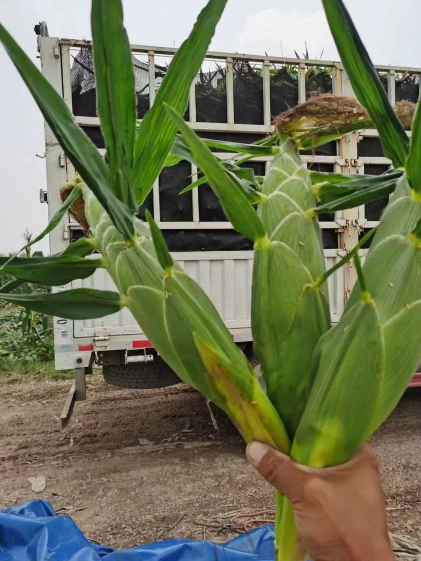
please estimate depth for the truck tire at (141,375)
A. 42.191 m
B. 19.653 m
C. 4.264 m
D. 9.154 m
C.
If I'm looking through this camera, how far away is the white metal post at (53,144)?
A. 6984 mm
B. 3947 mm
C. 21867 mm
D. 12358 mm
B.
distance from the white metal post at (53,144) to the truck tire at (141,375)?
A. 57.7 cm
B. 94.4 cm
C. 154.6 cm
C.
